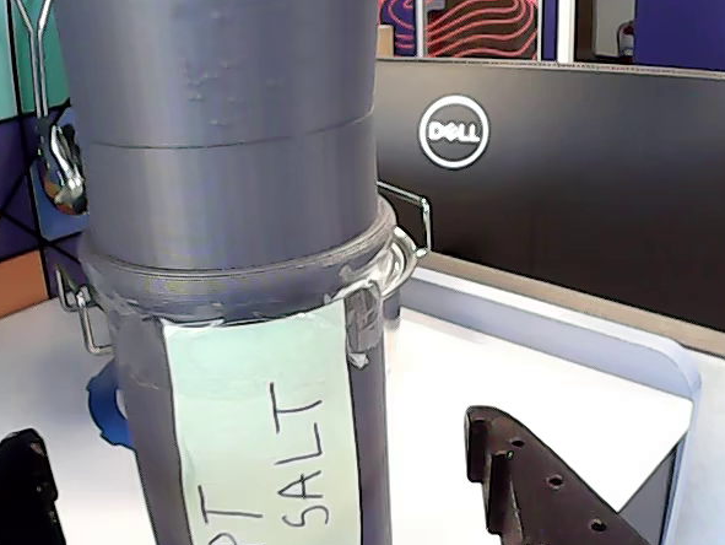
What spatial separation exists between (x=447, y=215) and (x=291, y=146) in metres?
0.499

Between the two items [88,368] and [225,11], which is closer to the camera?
[225,11]

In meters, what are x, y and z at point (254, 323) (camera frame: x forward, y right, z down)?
(0.100, -0.013, 0.006)

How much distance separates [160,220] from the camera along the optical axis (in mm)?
98

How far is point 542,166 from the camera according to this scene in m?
0.538

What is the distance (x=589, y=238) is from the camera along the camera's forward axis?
0.533 m

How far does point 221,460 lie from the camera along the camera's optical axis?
0.107 metres

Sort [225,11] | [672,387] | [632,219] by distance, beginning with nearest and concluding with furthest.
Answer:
[225,11]
[672,387]
[632,219]

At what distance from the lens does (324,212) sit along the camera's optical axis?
103mm

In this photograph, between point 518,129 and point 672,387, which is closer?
point 672,387

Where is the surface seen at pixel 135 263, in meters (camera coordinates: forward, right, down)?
(0.101, -0.029, -0.001)

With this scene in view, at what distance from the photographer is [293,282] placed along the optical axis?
10.1 centimetres

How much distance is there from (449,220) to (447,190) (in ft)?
0.072

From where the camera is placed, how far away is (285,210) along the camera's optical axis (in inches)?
3.91

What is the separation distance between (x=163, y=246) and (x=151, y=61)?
2.2cm

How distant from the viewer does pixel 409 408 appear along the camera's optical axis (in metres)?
0.239

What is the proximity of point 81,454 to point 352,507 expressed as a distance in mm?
130

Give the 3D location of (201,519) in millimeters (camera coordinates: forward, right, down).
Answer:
(111, -22, 34)

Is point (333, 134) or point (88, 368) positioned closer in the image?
point (333, 134)

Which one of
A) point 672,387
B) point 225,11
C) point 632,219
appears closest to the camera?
point 225,11

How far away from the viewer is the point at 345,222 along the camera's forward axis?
0.106m
